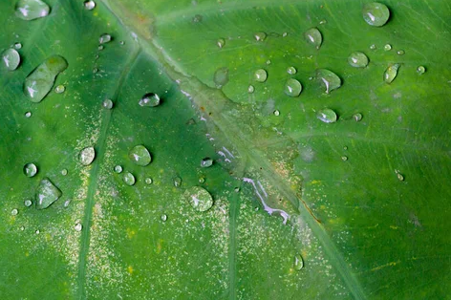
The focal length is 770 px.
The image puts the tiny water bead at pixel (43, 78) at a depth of 0.176 meters.
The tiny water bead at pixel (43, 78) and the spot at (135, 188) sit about 0.034 meters from each other.
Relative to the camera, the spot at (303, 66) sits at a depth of 0.170 meters.
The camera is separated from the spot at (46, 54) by 0.180 meters.
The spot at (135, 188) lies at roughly 0.166 meters from the camera.
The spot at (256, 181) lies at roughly 0.162 meters from the camera.
